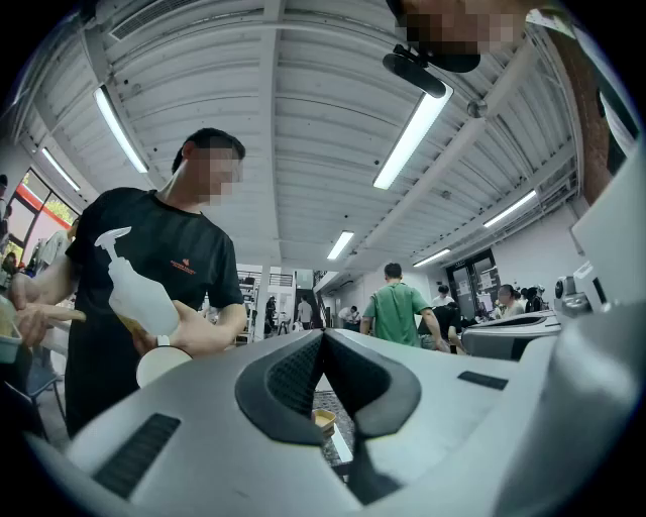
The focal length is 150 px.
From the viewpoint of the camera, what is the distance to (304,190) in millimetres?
2136

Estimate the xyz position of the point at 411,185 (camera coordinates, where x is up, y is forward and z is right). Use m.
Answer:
(1.044, 1.926, 1.325)

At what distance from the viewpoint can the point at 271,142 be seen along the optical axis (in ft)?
4.139

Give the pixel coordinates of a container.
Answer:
[324, 419]

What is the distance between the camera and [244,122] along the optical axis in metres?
1.177

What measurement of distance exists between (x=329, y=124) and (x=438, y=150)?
1354mm

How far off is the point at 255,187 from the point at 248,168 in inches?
13.66

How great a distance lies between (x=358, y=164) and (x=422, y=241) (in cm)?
284.0

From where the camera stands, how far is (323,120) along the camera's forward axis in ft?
4.019

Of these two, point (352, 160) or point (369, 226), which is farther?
point (369, 226)

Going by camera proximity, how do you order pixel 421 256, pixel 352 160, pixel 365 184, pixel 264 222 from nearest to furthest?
1. pixel 352 160
2. pixel 365 184
3. pixel 264 222
4. pixel 421 256

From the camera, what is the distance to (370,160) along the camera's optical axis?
5.360 ft

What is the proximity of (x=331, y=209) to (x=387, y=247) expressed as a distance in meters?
2.047

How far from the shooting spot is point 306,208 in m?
2.519

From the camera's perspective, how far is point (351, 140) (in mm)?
1422

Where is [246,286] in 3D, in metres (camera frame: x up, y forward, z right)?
(-0.786, 3.661, -1.930)

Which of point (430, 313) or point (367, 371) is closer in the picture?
point (367, 371)

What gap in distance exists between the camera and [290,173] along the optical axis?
184.9 centimetres
